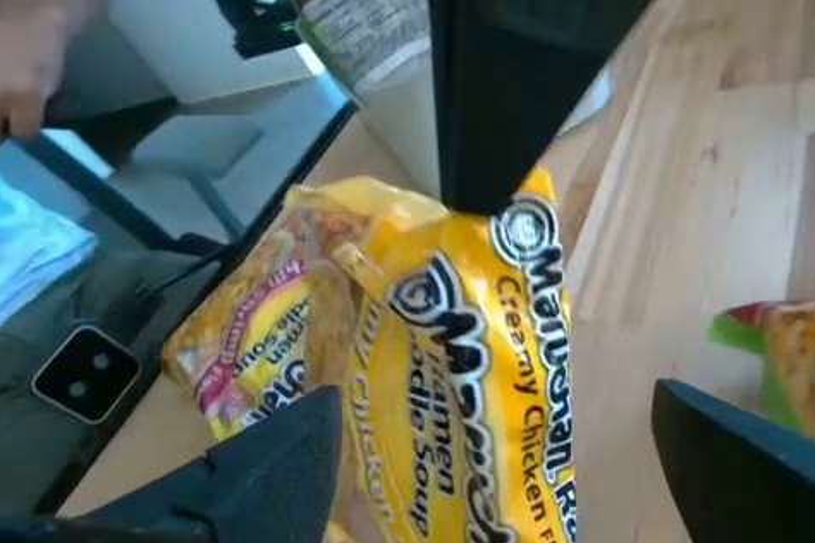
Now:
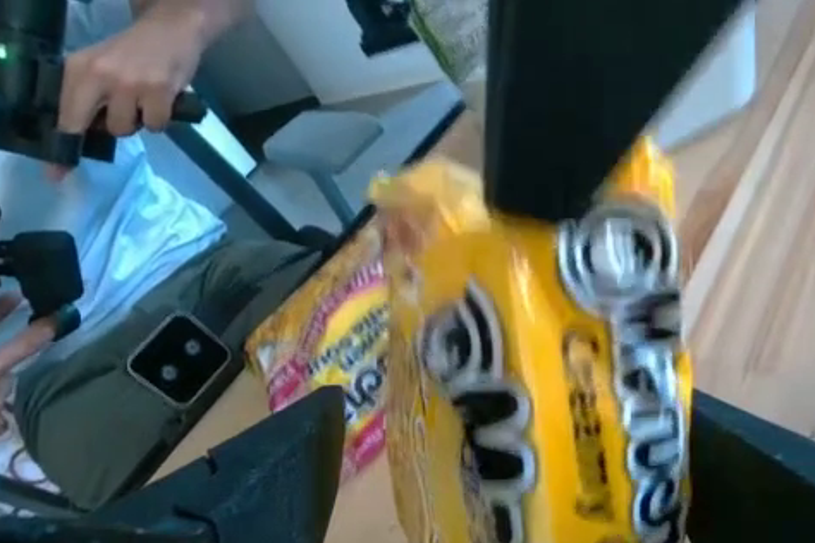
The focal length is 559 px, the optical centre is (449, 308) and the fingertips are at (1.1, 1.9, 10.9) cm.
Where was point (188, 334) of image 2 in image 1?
[96, 347]
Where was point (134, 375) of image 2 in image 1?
[40, 395]
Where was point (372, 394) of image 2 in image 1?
[302, 382]
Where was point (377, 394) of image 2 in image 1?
[306, 380]
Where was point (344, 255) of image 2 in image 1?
[256, 257]
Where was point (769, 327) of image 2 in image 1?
[635, 290]
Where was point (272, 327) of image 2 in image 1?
[189, 332]
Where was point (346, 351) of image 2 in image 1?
[273, 346]
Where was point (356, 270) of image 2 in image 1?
[271, 270]
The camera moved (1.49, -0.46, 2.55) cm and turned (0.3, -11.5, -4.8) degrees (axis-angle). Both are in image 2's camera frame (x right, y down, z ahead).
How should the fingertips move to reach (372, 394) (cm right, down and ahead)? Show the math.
Match in image 1: (302, 382)
Lens distortion: small
Corrected for the turn = (302, 382) rotated by (-0.3, 11.5, 4.8) degrees = (412, 375)
Disparity in x = 412 - 372 = 40 px
Pixels from centre = 412 - 449 = -37 px
Depth = (focal length · move right - pixels from centre · move ahead) / disparity = (559 · 1.49 - (-37) · 2.55) / 40 = (832.91 - (-94.35)) / 40 = 927.26 / 40 = 23.2 cm
Right of the camera = (x - centre x) · depth / focal length = (372 - 449) · 23.2 / 559 = -3.2 cm
Down from the camera = (y - centre y) · depth / focal length = (394 - 308) · 23.2 / 559 = 3.6 cm
Offset = (right, down, depth) - fingertips = (-3.2, 3.6, 23.2) - (1.1, 1.9, 10.9) = (-4.3, 1.7, 12.3) cm
Is that point where the fingertips would close? no
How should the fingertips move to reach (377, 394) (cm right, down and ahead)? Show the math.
Match in image 1: (306, 380)
Lens distortion: small
Corrected for the turn = (306, 380) rotated by (-0.3, 11.5, 4.8) degrees = (416, 373)
Disparity in x = 416 - 377 = 39 px
Pixels from centre = 416 - 449 = -33 px
Depth = (focal length · move right - pixels from centre · move ahead) / disparity = (559 · 1.49 - (-33) · 2.55) / 39 = (832.91 - (-84.15)) / 39 = 917.06 / 39 = 23.5 cm
Right of the camera = (x - centre x) · depth / focal length = (377 - 449) · 23.5 / 559 = -3.0 cm
Down from the camera = (y - centre y) · depth / focal length = (394 - 308) · 23.5 / 559 = 3.6 cm
Offset = (right, down, depth) - fingertips = (-3.0, 3.6, 23.5) - (1.1, 1.9, 10.9) = (-4.1, 1.7, 12.6) cm
Is that point where the fingertips would close? no
